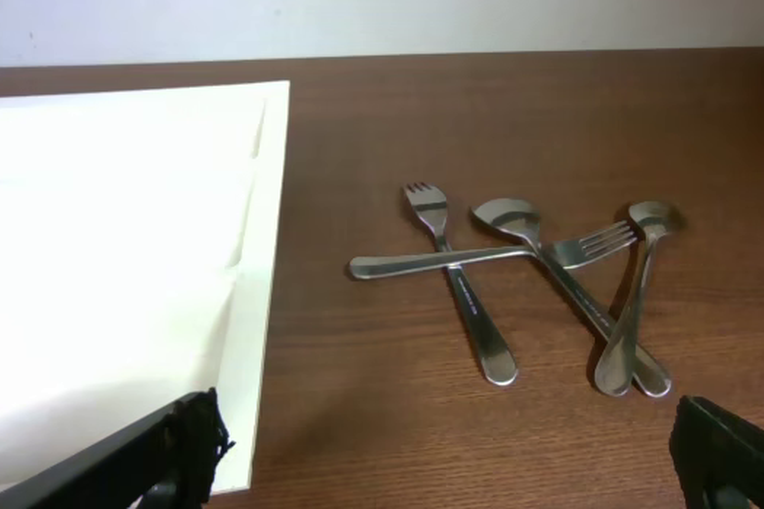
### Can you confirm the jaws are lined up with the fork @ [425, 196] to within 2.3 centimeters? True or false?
False.

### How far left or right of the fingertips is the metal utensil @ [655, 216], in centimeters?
Best guess: 15.7 centimeters to the right.

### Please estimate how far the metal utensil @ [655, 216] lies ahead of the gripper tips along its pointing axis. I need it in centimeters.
25.8 centimeters from the fingertips.

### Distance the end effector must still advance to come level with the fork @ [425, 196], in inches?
About 10.7 inches along the axis.

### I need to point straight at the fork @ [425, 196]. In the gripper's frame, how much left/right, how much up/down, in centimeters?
It's 1.5 centimeters to the left and 4.5 centimeters down.

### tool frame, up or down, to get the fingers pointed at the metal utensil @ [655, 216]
It's down.

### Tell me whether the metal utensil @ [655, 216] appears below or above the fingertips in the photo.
The metal utensil @ [655, 216] appears above the fingertips in the photo.

